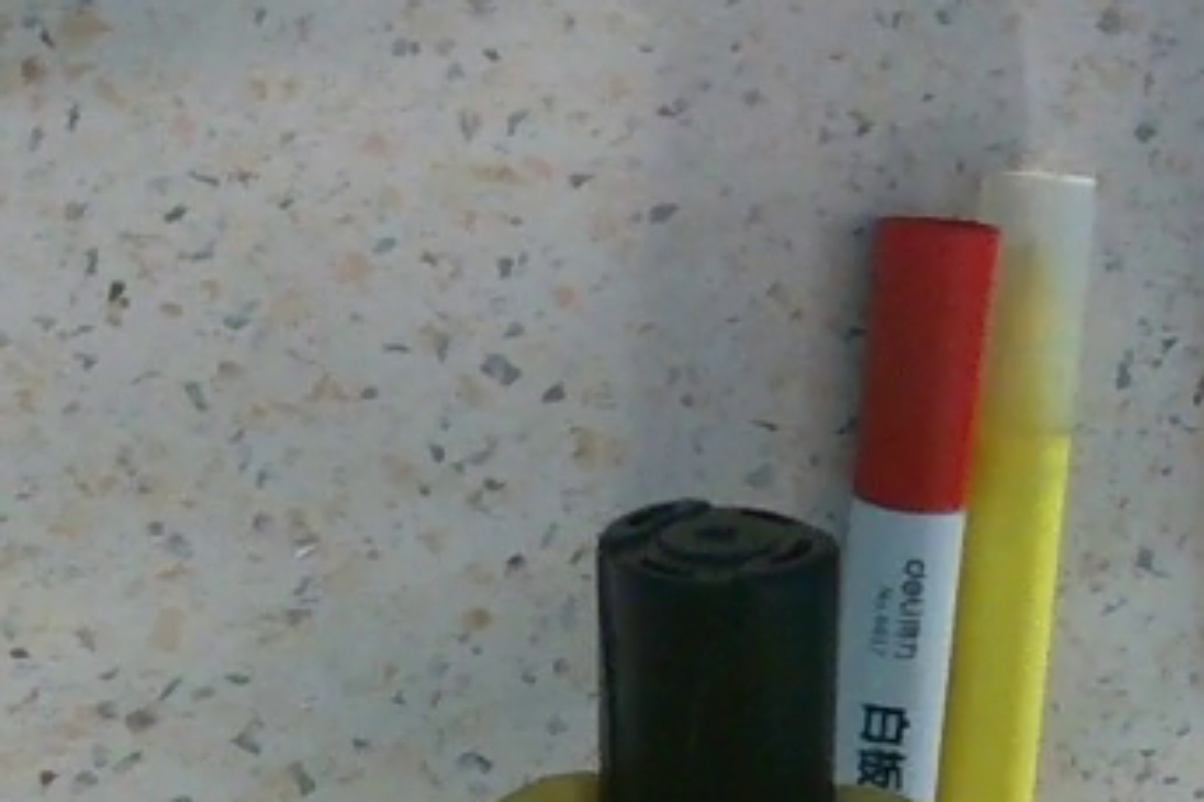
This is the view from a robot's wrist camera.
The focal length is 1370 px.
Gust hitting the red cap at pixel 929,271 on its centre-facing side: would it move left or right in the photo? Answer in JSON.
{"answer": "right"}
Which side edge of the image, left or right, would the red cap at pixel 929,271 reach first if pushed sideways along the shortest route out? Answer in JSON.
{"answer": "right"}
